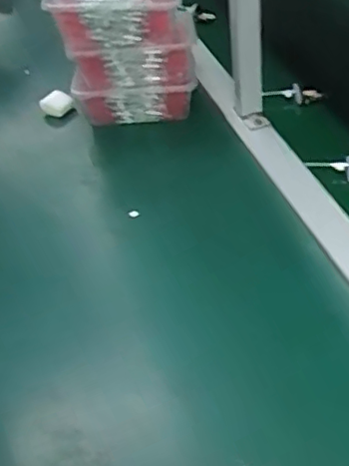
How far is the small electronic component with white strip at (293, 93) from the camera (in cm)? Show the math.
Opposite edges: (265, 90), (321, 101)
True size ~ 8.5 cm
Apparent size = sqrt((321 - 265)**2 + (101 - 90)**2) = 57 px
Focal length ~ 600 px
Depth = focal length * true size / apparent size = 600 * 8.5 / 57 = 89.5 cm
